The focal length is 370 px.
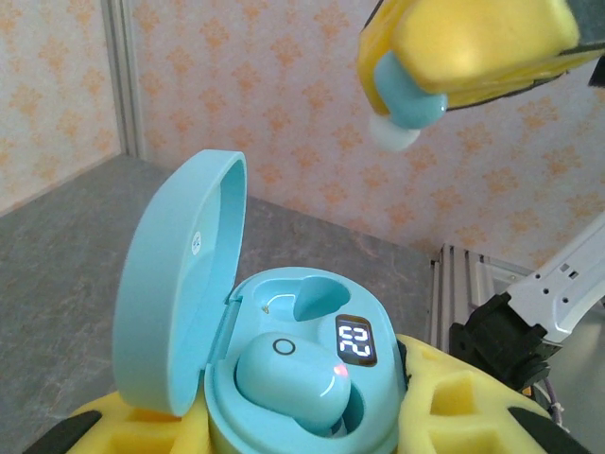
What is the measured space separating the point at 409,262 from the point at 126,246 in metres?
0.49

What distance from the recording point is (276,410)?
0.06 m

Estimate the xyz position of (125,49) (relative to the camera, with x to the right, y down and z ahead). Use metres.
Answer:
(-0.338, -0.349, 0.721)

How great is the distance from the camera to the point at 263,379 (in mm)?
62

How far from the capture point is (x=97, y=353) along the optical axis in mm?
447

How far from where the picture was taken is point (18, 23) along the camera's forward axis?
55.6cm

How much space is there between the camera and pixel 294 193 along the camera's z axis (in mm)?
800

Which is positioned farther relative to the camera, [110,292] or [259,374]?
[110,292]

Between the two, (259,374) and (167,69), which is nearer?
(259,374)

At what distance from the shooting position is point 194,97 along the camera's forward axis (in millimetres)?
756

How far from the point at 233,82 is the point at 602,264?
63.3 cm

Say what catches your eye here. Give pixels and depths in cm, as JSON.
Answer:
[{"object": "earbud", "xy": [408, 106], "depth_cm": 8.9}, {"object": "open case", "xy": [274, 424], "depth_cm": 5.9}]

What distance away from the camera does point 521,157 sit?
2.031 feet

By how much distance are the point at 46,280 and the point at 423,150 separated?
636mm

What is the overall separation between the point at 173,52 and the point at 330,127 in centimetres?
33.9

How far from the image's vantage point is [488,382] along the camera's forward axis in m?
0.07

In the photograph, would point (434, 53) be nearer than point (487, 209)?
Yes

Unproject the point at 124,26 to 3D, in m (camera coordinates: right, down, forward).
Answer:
(-0.329, -0.382, 0.697)
